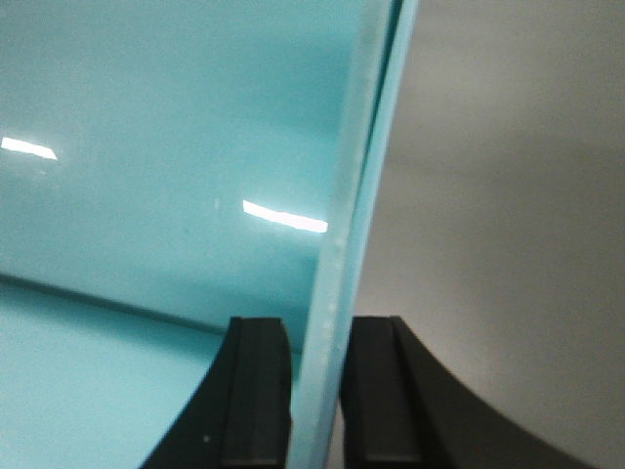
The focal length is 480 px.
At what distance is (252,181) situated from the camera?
0.241 m

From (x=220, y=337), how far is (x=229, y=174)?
0.270 ft

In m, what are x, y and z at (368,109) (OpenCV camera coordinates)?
(0.013, -0.026, 0.114)

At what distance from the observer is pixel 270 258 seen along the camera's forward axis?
246 millimetres

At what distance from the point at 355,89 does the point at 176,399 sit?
0.187 metres

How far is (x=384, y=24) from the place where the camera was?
0.371 ft

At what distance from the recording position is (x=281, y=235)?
0.812 feet

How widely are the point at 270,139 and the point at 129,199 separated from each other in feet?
0.239

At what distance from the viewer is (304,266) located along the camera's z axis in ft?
0.829

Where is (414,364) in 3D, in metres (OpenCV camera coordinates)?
(0.019, 0.027, 0.088)

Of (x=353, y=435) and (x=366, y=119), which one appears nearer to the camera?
(x=353, y=435)

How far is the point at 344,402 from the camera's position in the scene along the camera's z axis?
0.309 feet

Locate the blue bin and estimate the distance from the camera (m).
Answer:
(356, 195), 0.116 m

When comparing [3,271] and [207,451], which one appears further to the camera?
[3,271]

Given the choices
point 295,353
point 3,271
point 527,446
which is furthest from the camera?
point 295,353

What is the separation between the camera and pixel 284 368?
90 millimetres

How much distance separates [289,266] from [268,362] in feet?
0.524

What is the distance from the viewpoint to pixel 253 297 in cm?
24.4
